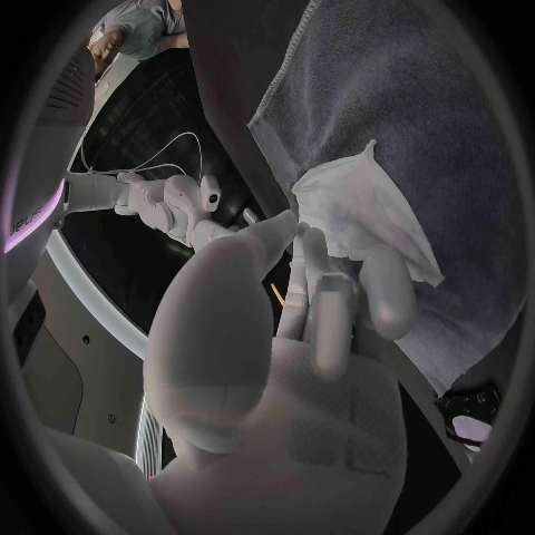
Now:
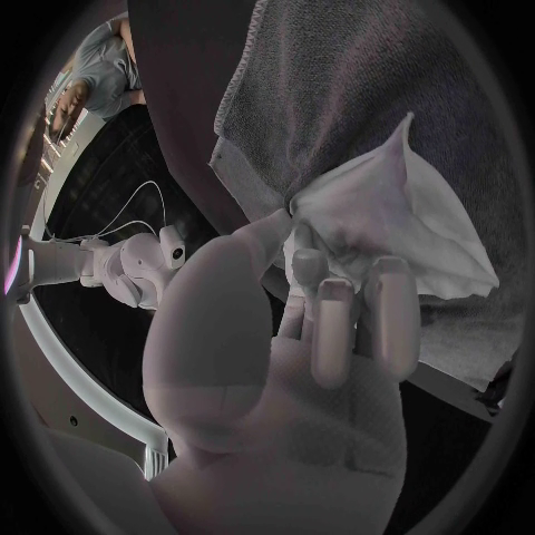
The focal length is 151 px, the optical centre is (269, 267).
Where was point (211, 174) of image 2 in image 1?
[247, 132]
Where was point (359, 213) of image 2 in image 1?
[348, 194]
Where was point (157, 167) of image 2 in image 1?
[190, 108]
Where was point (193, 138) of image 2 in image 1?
[235, 101]
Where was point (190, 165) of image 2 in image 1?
[228, 119]
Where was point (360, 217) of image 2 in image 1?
[348, 197]
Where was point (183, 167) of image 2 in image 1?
[221, 119]
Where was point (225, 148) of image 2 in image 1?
[263, 121]
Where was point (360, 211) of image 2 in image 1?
[348, 193]
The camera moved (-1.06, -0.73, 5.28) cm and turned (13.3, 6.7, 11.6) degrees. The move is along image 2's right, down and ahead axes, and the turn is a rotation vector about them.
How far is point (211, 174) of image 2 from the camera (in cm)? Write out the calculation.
Same point in image 1: (247, 132)
Lens distortion: too large to triangulate
Depth by eye: about 21.5 cm
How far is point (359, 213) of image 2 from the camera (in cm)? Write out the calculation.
Same point in image 1: (348, 194)
Lens distortion: too large to triangulate
Depth by eye: about 8.4 cm
